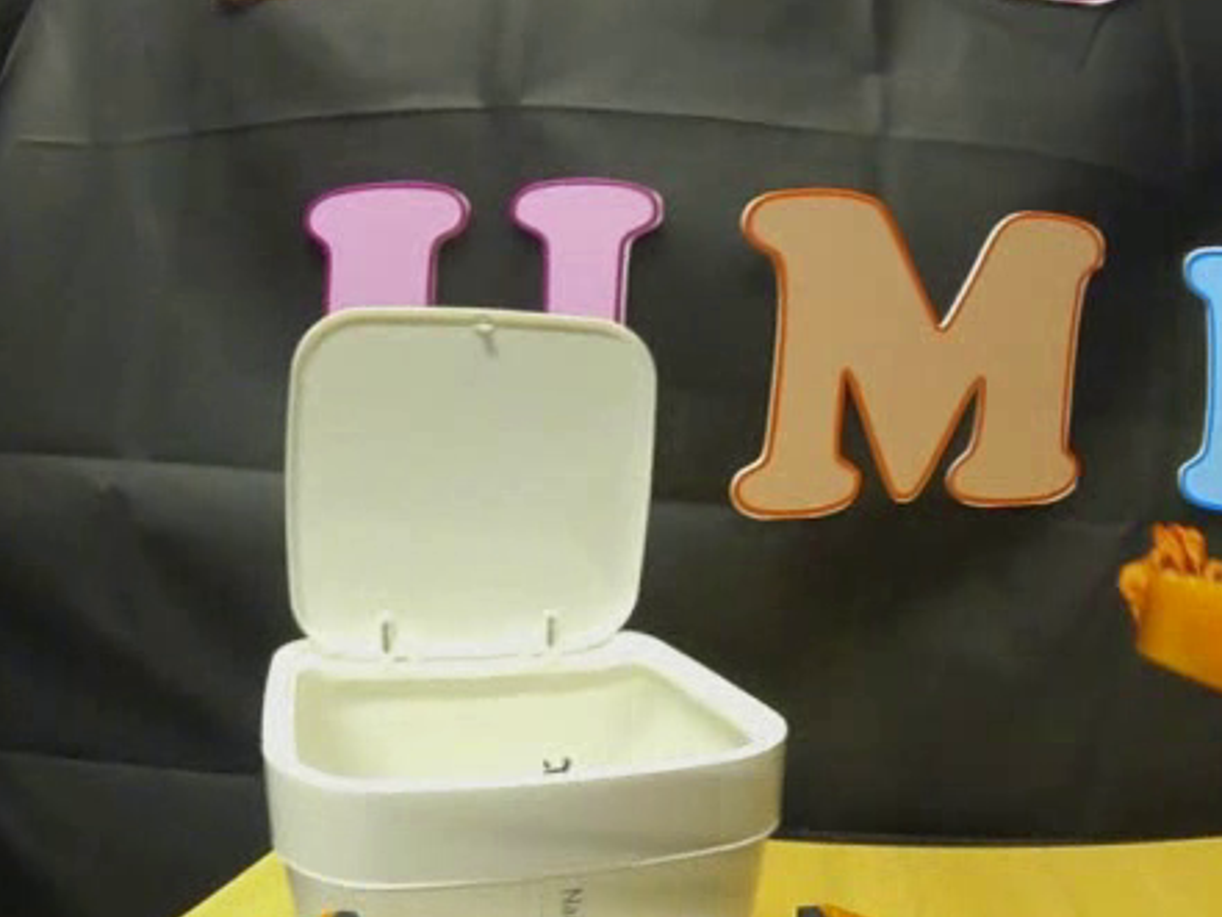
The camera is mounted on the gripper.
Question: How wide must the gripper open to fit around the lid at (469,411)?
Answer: 7.3 inches

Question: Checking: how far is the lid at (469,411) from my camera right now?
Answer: 16.8 inches

